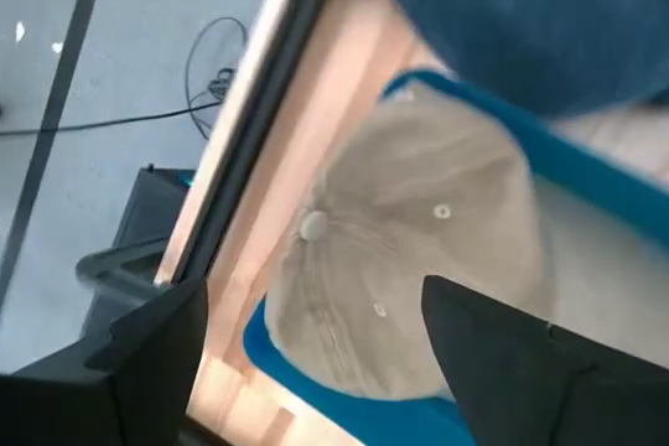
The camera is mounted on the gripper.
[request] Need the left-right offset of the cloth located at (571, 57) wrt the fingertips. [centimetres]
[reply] 13.5 cm to the right
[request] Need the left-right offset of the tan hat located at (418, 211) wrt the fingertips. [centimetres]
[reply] 5.8 cm to the right
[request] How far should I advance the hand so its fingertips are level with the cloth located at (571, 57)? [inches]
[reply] Approximately 4.7 in
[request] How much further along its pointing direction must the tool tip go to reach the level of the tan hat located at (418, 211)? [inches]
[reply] Approximately 3.8 in
